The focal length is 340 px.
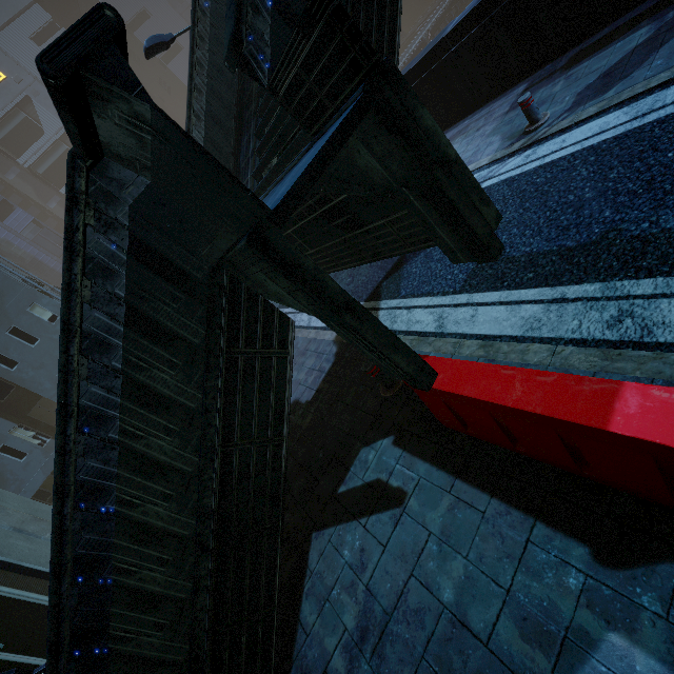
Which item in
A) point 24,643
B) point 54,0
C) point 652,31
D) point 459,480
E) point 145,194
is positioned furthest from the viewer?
point 54,0

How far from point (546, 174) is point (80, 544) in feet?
23.9

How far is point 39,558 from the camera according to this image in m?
9.78

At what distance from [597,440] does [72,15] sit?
93.6 m

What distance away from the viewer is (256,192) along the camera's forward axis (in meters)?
4.61

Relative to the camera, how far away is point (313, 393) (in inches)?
269

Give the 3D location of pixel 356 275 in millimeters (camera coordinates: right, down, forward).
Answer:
(522, -1650, 9023)

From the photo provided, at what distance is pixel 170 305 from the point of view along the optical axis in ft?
8.14

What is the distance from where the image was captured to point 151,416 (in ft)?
8.05

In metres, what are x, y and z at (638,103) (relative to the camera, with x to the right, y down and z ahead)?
(4.39, -3.39, 4.90)

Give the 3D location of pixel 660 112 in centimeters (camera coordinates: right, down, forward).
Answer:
(428, -297, 445)

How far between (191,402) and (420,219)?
2.40 m

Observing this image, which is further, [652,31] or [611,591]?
[652,31]

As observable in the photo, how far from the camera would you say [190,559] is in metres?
2.60

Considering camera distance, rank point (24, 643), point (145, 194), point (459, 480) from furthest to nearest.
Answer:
1. point (24, 643)
2. point (459, 480)
3. point (145, 194)

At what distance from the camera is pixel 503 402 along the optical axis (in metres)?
2.58

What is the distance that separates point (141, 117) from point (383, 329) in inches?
68.0

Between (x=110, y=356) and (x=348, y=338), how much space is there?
166cm

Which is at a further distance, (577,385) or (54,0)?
(54,0)

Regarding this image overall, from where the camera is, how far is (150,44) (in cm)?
1014

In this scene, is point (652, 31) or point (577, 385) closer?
point (577, 385)

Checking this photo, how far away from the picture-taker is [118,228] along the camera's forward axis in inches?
89.1

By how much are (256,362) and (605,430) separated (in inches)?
93.5
